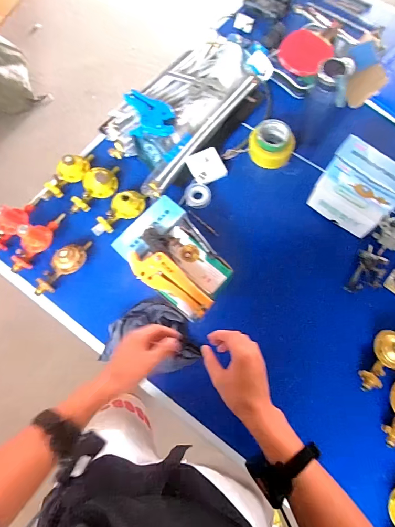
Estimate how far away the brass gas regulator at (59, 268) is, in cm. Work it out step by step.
Edge pixels: (34, 292), (92, 241)
True span across the view ≈ 18.8 cm
Span in pixels = √((92 − 34)² + (292 − 241)²) = 77 px
Focal length ≈ 310 px
Distance = focal length × true span / span in pixels = 310 × 18.8 / 77 = 75.7 cm
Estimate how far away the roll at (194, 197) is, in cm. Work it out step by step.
Edge pixels: (182, 196), (212, 196)
True span across the view ≈ 8.1 cm
Span in pixels = 212 − 182 = 30 px
Distance = focal length × true span / span in pixels = 310 × 8.1 / 30 = 83.7 cm
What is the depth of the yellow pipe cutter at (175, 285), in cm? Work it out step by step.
Edge pixels: (132, 253), (209, 308)
True span across the view ≈ 21.0 cm
Span in pixels = √((209 − 132)² + (308 − 253)²) = 95 px
Distance = focal length × true span / span in pixels = 310 × 21.0 / 95 = 68.5 cm
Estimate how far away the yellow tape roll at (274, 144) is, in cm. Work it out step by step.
Edge pixels: (271, 119), (271, 169)
True span across the view ≈ 14.2 cm
Span in pixels = 169 − 119 = 50 px
Distance = focal length × true span / span in pixels = 310 × 14.2 / 50 = 88.0 cm
